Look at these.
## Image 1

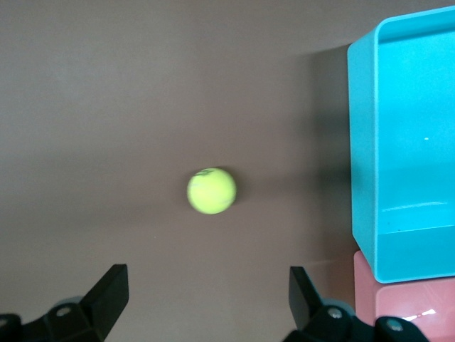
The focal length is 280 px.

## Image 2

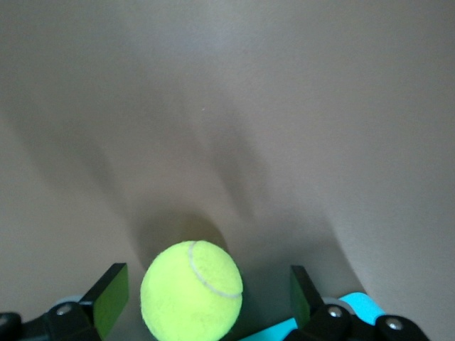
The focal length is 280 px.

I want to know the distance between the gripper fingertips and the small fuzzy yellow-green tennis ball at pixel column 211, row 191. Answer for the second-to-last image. approx. 22.7 centimetres
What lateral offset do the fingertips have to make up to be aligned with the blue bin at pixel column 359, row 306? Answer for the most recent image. 10.6 centimetres right
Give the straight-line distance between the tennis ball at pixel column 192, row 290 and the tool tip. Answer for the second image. approx. 2.0 centimetres
